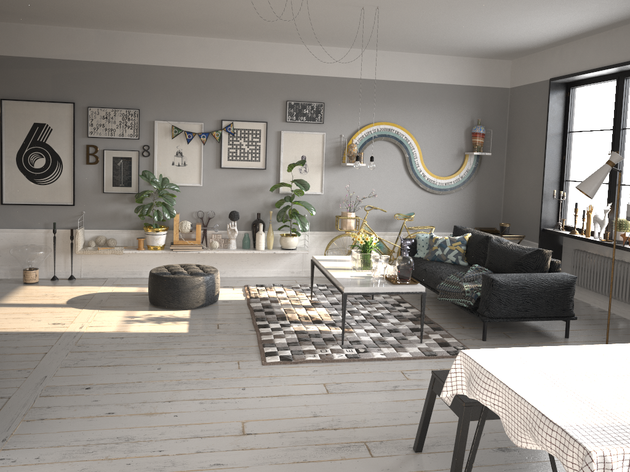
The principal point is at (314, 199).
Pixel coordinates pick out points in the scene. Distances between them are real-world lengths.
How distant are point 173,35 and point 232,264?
2.94m

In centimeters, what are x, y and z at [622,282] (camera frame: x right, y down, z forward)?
(320, 87, 567)

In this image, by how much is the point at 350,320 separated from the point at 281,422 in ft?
6.84

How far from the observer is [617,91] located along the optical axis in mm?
5805

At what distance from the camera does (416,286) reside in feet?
15.1

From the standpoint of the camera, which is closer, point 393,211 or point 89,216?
point 89,216

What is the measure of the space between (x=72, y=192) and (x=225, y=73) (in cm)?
235

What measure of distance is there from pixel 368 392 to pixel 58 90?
510cm

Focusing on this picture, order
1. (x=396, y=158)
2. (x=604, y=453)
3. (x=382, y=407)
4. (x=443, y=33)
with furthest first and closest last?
(x=396, y=158), (x=443, y=33), (x=382, y=407), (x=604, y=453)

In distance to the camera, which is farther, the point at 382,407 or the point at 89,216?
the point at 89,216

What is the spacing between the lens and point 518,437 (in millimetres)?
1866

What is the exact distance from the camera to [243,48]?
6819 millimetres

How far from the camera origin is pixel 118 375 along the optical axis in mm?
3798

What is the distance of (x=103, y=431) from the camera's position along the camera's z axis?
3048mm

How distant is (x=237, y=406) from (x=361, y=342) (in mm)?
1496

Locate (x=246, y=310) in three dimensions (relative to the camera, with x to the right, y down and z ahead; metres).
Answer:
(-0.70, 1.13, 5.52)

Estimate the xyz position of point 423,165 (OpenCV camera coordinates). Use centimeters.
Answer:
(147, -45, 735)

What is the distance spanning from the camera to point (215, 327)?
4931 millimetres

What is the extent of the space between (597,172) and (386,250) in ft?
10.5

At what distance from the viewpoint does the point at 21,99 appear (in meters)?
6.35

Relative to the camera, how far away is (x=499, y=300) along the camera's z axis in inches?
186

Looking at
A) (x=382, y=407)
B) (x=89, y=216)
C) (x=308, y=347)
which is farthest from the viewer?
(x=89, y=216)

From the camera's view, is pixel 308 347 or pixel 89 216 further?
pixel 89 216
